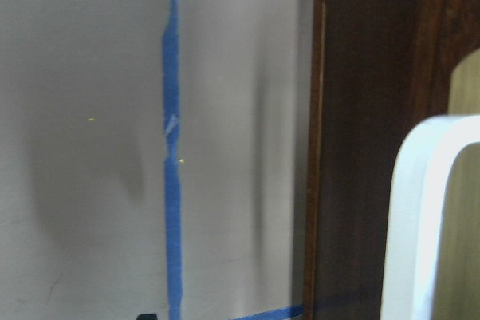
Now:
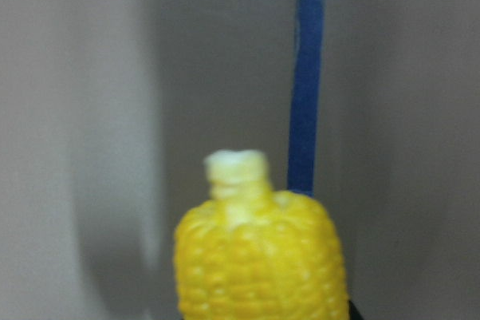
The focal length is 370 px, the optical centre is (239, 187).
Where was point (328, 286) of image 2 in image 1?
out of view
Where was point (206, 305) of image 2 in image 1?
out of view
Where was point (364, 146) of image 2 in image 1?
out of view
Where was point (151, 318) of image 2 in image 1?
out of view
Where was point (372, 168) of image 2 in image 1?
out of view
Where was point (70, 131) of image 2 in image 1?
out of view
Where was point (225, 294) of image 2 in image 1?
out of view
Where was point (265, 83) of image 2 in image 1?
out of view
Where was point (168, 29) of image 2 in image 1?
out of view
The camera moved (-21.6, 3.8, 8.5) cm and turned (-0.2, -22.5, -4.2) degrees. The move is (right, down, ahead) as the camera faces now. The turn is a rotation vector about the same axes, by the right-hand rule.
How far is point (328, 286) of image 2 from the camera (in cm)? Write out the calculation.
In image 1: out of view, so can't triangulate
Estimated depth ≈ 11.2 cm
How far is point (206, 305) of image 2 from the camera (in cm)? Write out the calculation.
In image 1: out of view, so can't triangulate
Estimated depth ≈ 11.1 cm
